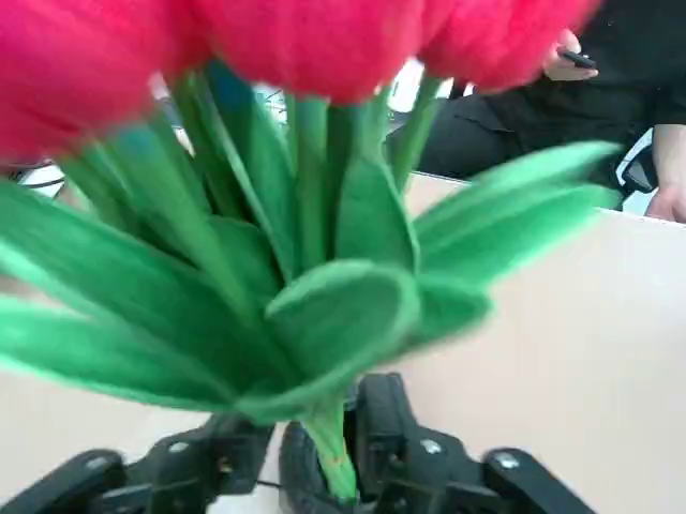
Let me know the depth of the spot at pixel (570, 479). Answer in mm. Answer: 442 mm
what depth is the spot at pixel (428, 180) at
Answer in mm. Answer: 674 mm
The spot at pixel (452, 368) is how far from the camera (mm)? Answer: 495 mm
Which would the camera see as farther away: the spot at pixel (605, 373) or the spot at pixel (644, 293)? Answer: the spot at pixel (644, 293)
